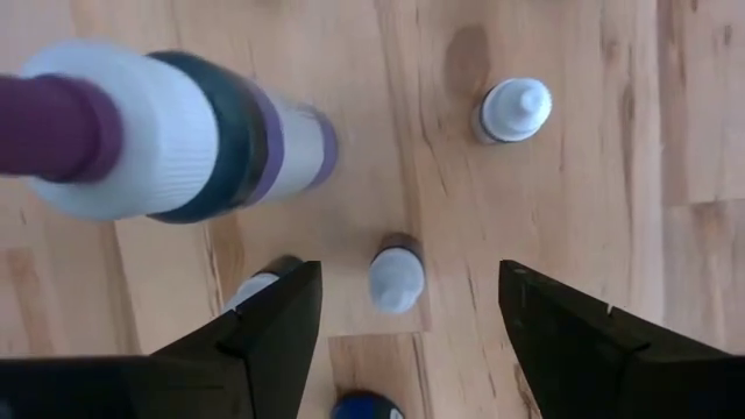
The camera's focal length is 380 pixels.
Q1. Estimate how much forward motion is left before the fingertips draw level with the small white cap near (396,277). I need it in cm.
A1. 0.6

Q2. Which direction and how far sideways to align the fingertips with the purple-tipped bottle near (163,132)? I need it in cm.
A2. left by 4.2

